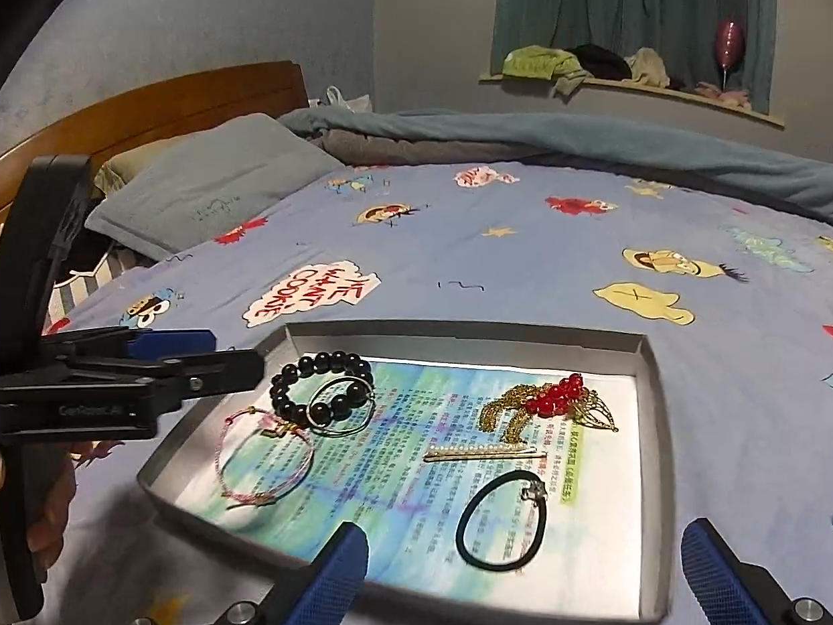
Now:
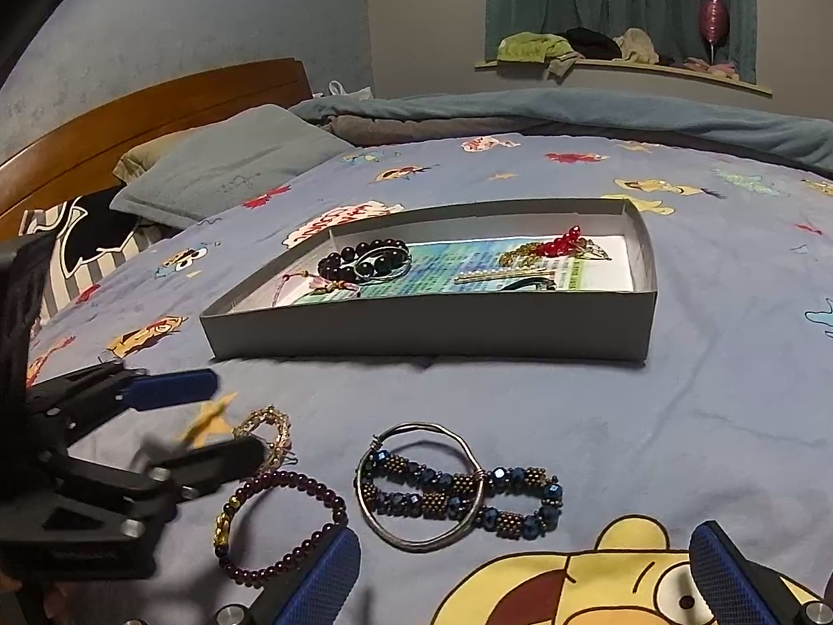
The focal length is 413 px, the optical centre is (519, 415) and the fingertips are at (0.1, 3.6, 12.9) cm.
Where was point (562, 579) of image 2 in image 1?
out of view
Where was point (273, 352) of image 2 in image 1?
[209, 539]
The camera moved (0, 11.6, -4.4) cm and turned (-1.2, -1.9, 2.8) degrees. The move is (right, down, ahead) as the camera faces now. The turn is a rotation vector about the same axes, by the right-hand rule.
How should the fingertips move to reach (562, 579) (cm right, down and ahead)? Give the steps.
Same point in image 1: out of view, so can't triangulate
Estimated depth ≈ 12.6 cm
Right of the camera ≈ 1.4 cm
Down from the camera ≈ 5.3 cm
From the fingertips = (right, down, depth) - fingertips = (1.4, 5.3, 12.6) - (0.1, 3.6, 12.9) = (1.3, 1.7, -0.3) cm
Is that point where the fingertips would close? maybe
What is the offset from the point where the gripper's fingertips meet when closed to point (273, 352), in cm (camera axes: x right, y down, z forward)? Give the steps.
Same point in image 1: (209, 539)
Lens distortion: too large to triangulate
Estimated depth ≈ 22.5 cm
Right of the camera ≈ -15.5 cm
Down from the camera ≈ -4.0 cm
From the fingertips = (right, down, depth) - fingertips = (-15.5, -4.0, 22.5) - (0.1, 3.6, 12.9) = (-15.6, -7.6, 9.6) cm
Is that point where the fingertips would close? no
